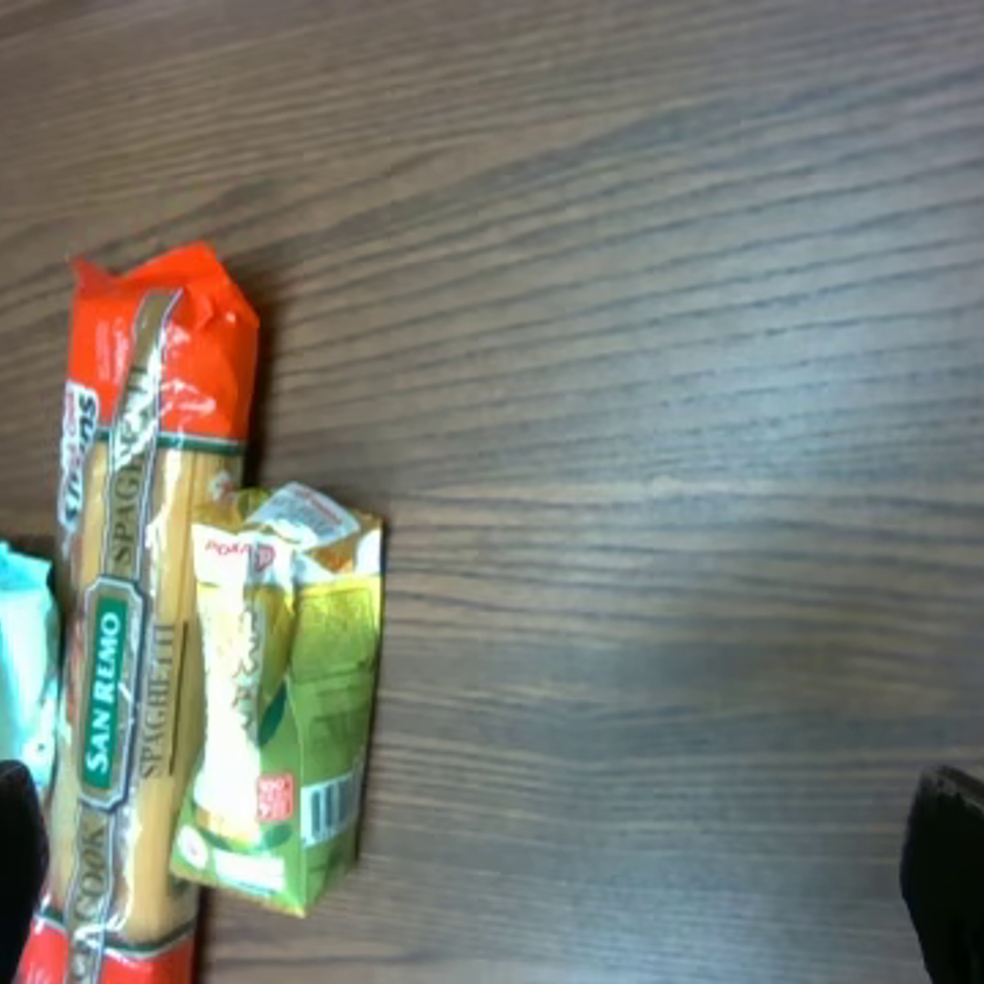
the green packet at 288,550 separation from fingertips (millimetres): 197
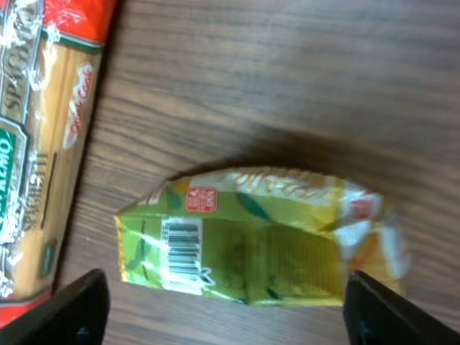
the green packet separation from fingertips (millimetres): 59
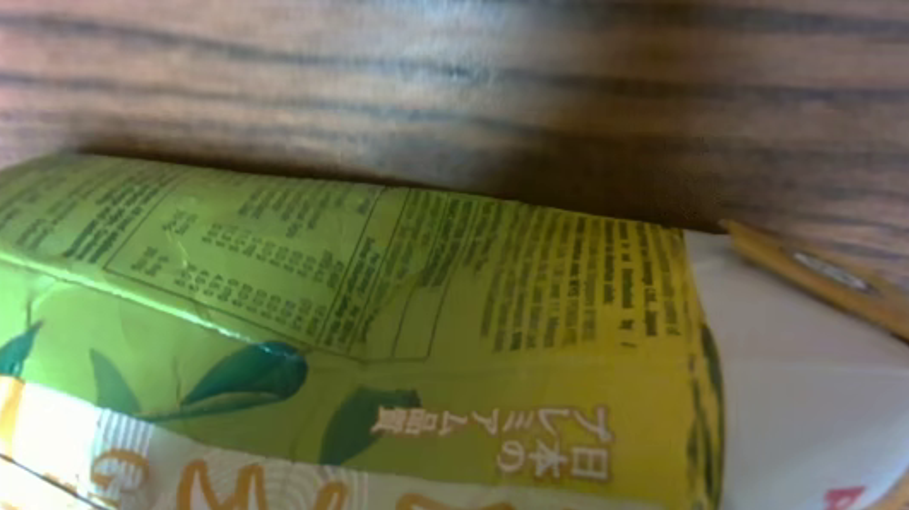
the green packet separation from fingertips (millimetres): 42
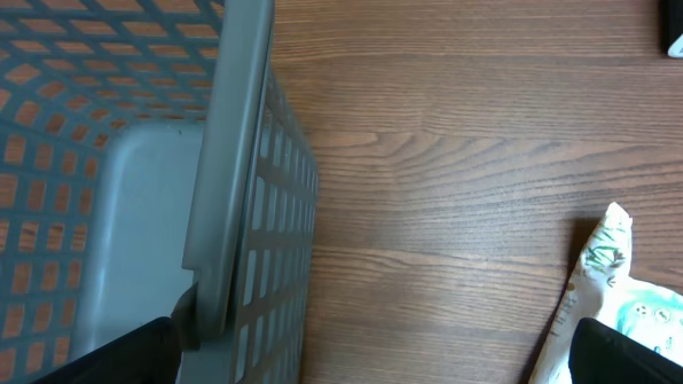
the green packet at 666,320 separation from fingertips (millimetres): 345
